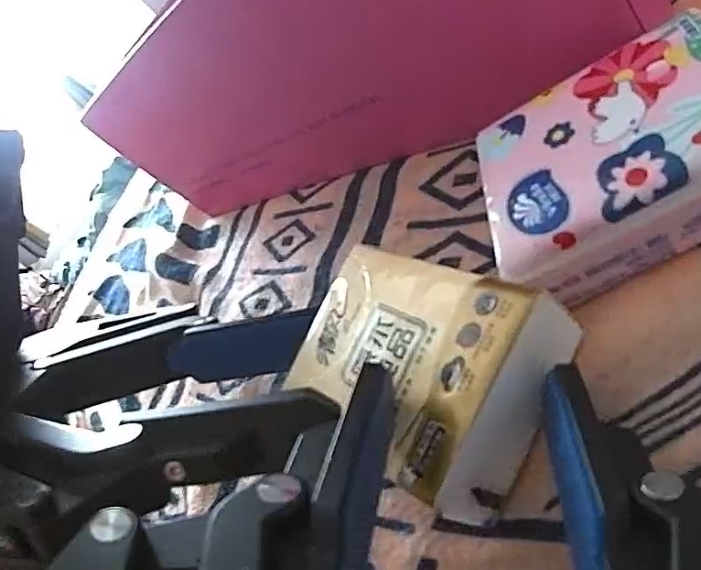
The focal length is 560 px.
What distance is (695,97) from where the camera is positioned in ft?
0.323

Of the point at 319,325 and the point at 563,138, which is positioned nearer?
the point at 563,138

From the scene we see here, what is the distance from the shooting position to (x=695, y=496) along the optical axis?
67 mm

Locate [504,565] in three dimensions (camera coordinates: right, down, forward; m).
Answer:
(0.031, 0.063, 0.111)

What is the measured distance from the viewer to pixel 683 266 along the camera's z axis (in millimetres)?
112

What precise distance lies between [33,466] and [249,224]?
20.3cm

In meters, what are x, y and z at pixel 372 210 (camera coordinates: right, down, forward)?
(0.008, -0.029, 0.217)

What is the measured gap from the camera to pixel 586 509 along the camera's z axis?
0.075m

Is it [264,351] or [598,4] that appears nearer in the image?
[598,4]

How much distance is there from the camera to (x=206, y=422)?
0.118 metres

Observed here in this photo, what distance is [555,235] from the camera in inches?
4.50

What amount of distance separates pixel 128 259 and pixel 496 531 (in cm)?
40.5

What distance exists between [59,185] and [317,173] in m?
2.511

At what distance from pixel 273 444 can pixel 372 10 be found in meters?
0.123

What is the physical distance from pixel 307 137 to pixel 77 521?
0.175 meters

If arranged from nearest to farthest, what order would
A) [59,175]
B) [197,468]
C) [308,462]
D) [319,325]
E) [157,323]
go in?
[308,462], [197,468], [319,325], [157,323], [59,175]

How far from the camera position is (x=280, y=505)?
0.259 feet

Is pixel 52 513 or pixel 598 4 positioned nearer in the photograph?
pixel 52 513

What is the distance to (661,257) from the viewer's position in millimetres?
112

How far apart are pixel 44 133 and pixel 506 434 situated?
2687 millimetres

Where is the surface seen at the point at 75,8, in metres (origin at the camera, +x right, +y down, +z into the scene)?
(-1.357, -1.222, 2.188)

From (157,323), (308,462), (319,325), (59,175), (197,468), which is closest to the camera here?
(308,462)

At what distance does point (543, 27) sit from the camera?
5.40 inches
